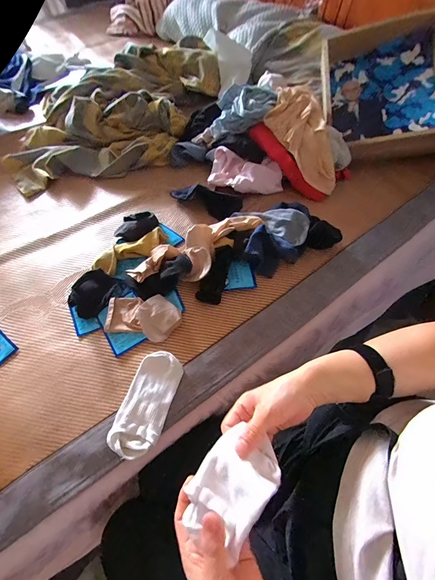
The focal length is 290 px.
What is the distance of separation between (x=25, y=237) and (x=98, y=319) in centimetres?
29.8

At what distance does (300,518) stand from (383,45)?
114.7 centimetres

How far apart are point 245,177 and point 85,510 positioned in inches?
28.17

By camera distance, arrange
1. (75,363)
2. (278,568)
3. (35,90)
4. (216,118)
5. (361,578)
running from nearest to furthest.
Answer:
(361,578)
(278,568)
(75,363)
(216,118)
(35,90)

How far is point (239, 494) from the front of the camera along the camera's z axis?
0.30 meters

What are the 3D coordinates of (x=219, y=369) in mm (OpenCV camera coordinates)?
(4, 140, 503)

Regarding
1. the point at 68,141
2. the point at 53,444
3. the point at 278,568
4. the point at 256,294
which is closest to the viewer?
the point at 278,568

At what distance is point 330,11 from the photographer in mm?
1170

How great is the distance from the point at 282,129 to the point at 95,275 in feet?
1.72

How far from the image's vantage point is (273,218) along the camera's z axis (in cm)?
62.6

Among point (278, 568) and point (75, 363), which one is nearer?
point (278, 568)

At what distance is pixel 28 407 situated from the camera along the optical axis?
0.45 metres

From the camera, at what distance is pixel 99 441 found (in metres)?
0.44

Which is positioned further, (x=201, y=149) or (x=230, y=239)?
(x=201, y=149)

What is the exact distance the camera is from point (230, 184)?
69.0 cm

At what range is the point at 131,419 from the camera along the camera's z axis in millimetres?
454

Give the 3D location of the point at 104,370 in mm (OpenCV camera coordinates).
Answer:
(-196, 141, 495)

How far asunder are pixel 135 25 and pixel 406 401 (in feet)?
5.55

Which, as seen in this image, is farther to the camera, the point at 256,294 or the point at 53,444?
the point at 256,294

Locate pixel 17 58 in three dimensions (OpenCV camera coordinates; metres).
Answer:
(-0.736, -0.852, 1.069)

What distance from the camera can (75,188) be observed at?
759 millimetres

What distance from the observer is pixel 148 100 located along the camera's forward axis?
2.618ft

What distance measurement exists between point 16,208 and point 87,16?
1.59m
